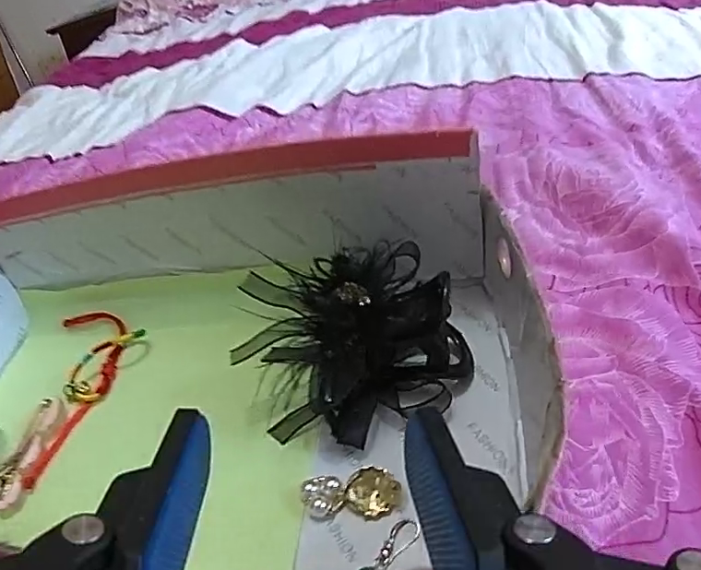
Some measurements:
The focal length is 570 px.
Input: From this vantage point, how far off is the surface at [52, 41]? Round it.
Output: around 78 inches
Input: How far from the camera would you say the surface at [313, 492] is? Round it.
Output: around 8 inches
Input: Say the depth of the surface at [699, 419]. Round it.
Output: around 7 inches
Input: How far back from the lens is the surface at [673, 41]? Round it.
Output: around 20 inches
